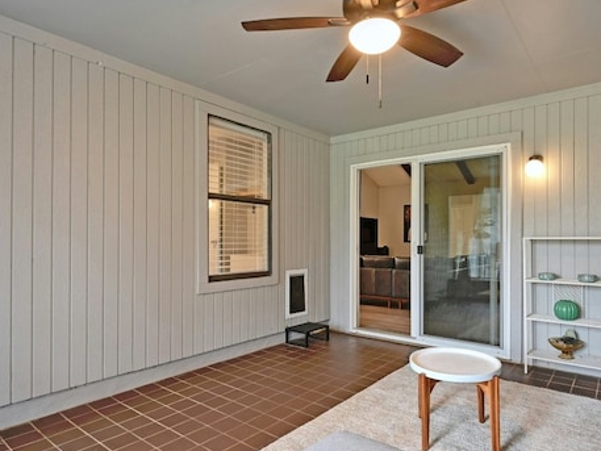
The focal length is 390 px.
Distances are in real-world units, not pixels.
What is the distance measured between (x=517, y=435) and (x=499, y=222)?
219cm

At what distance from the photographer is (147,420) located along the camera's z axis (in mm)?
2666

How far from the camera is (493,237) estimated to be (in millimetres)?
3815

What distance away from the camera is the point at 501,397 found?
2.70m

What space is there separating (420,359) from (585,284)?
191 cm

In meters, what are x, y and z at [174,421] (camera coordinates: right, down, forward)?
(-0.82, 1.30, 2.62)

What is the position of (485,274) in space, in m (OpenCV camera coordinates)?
(1.94, 0.51, 3.86)

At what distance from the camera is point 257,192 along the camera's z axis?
4300 mm

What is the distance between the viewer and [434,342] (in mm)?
4182

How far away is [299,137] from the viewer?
15.6 ft

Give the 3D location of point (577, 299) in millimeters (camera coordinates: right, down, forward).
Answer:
(2518, 667, 3273)

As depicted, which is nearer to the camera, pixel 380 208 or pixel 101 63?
pixel 101 63

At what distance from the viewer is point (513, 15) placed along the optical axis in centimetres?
230

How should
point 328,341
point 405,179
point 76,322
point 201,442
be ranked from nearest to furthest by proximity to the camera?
point 201,442
point 76,322
point 328,341
point 405,179

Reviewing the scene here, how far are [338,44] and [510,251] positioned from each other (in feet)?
8.31

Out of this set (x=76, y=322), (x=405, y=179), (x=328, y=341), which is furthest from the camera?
(x=405, y=179)

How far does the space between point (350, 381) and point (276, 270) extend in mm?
1621

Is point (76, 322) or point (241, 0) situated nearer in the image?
point (241, 0)

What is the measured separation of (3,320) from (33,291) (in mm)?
227

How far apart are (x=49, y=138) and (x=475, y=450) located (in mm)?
3329

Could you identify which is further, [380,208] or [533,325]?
[380,208]

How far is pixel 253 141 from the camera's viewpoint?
4.29m

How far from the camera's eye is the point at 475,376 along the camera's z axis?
6.42 ft
